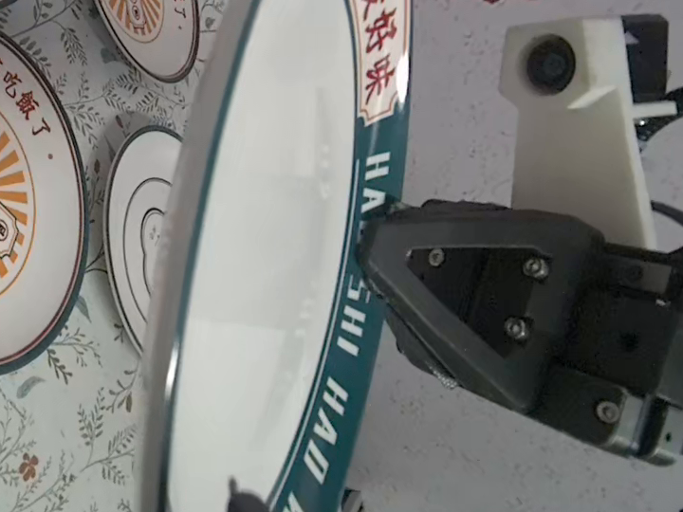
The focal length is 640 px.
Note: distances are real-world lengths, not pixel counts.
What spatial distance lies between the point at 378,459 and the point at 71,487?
0.519m

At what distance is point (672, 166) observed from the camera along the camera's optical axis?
2.384ft

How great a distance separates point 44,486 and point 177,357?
305 mm

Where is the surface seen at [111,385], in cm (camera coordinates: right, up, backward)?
(-14.6, -8.3, -41.0)

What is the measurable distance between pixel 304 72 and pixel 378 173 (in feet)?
0.211

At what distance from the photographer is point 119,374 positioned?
0.423 metres

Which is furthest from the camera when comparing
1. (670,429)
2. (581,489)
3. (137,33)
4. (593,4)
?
(581,489)

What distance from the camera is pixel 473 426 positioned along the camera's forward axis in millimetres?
807

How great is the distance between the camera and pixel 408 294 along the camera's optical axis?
0.246m

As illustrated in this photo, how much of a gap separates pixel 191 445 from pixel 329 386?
4.03 inches

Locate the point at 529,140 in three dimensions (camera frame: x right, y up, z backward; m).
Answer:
(0.068, 0.044, -0.299)

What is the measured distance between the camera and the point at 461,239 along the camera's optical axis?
0.840 feet

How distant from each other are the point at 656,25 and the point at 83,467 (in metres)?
0.338

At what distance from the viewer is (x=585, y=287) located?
276 millimetres

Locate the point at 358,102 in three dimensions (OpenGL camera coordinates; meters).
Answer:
(0.004, 0.045, -0.214)

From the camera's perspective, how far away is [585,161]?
11.46 inches

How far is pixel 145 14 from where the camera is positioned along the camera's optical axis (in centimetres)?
50.6

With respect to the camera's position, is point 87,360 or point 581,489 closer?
point 87,360

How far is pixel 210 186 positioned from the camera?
97mm

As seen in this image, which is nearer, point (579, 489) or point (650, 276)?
point (650, 276)

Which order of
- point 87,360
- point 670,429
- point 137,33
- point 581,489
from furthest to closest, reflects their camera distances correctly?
point 581,489, point 137,33, point 87,360, point 670,429

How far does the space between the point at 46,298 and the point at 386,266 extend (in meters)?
0.205
